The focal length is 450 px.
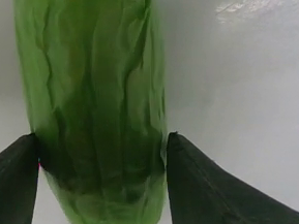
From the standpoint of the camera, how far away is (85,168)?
5.16 inches

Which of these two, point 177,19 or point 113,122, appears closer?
point 113,122

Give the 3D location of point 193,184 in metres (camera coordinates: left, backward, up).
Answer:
(-0.010, -0.107, -0.017)

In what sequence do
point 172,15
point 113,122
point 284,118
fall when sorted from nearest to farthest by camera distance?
point 113,122
point 172,15
point 284,118

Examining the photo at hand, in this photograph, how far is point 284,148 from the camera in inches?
7.18

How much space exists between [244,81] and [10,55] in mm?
86

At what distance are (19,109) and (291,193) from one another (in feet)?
0.38

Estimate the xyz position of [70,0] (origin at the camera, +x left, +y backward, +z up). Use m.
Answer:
(0.020, -0.112, 0.028)

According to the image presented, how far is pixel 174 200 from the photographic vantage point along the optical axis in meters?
0.13

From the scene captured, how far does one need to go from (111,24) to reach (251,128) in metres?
0.08

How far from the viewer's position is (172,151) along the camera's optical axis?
0.14 metres

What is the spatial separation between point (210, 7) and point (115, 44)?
0.161 feet

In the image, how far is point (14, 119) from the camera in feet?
0.57

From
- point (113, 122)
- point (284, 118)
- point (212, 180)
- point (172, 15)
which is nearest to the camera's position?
point (212, 180)

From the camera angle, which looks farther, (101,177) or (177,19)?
(177,19)

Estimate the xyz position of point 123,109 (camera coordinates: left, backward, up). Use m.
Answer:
(0.007, -0.126, 0.001)

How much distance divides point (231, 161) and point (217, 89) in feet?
0.11

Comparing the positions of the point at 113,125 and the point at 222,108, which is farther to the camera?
the point at 222,108

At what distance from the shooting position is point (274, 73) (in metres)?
0.17

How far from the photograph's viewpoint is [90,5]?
0.11 m

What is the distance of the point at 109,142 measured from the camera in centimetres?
12.8

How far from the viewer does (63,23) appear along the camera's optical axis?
11.4cm
